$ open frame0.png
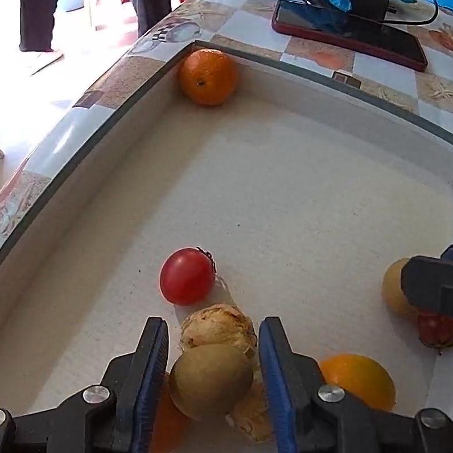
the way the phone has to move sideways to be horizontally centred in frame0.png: left.
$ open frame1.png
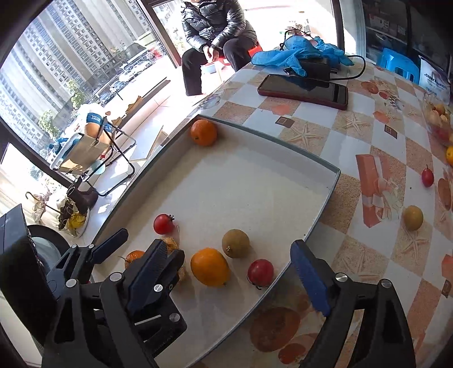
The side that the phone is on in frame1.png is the right.
